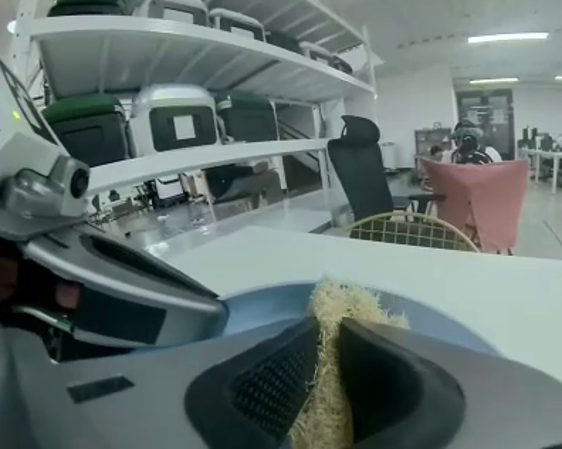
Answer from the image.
Judging by depth only, is the sponge near x=342, y=311 nearer to the viewer than the point at x=311, y=218? Reply YES or NO.
=> YES
Work out how far the point at x=525, y=137 is from the sponge near x=342, y=311. Give it in feet. Round it. Leave out the unit.
=> 21
Depth of the point at x=449, y=47 from the viewer? Give it in feet. Round it. Leave out the unit.
=> 8
